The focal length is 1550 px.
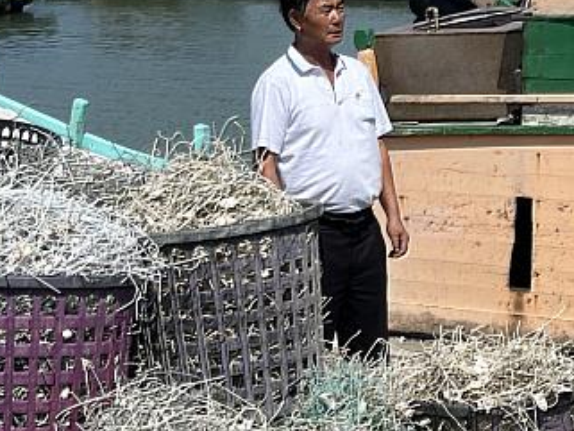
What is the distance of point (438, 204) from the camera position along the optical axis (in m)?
7.63

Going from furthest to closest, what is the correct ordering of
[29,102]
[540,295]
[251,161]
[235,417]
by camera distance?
[29,102]
[540,295]
[251,161]
[235,417]

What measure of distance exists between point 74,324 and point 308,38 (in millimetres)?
1556

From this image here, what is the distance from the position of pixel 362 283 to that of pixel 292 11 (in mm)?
929

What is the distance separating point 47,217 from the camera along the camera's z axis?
4.03m

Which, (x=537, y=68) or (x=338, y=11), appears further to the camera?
(x=537, y=68)

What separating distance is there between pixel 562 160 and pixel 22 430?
4.02 metres

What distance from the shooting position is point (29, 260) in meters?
3.90

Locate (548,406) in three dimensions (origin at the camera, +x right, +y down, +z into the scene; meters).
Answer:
(0.75, 0.55, 4.45)

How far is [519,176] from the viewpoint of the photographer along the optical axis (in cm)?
740

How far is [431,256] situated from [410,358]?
3043mm

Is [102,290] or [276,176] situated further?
[276,176]

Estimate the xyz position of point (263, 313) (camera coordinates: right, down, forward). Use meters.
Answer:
(-0.06, 0.27, 4.27)

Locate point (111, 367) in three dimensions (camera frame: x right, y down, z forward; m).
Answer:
(-0.44, 0.38, 3.96)

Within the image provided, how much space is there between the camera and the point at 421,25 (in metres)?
9.29

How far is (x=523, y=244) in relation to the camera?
24.5 feet

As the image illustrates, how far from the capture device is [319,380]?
4.35 meters

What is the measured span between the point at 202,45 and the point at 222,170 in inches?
1218

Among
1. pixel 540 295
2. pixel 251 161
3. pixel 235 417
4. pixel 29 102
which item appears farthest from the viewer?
pixel 29 102

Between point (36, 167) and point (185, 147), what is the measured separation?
60 centimetres

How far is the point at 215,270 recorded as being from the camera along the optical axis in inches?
165

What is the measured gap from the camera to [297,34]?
203 inches

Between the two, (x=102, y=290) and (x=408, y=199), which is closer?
(x=102, y=290)
